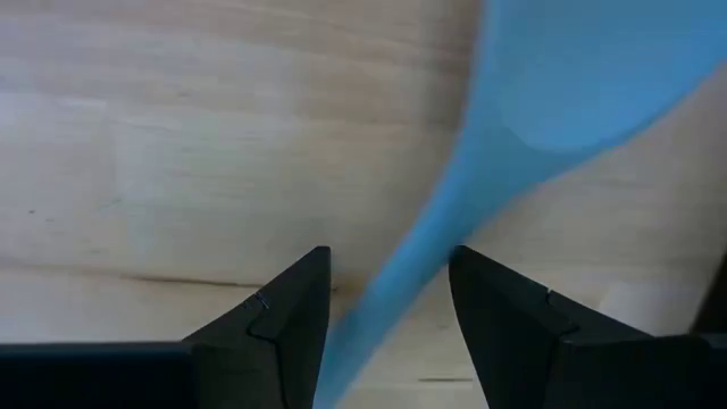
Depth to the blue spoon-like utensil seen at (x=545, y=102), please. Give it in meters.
0.089
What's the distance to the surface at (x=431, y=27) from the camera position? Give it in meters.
0.088
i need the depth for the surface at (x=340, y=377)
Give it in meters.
0.121
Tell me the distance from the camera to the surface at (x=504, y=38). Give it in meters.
0.087
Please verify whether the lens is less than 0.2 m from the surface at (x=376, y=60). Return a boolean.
true
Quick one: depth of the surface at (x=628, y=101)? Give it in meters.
0.087
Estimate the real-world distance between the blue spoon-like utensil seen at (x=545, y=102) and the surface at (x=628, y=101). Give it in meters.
0.019
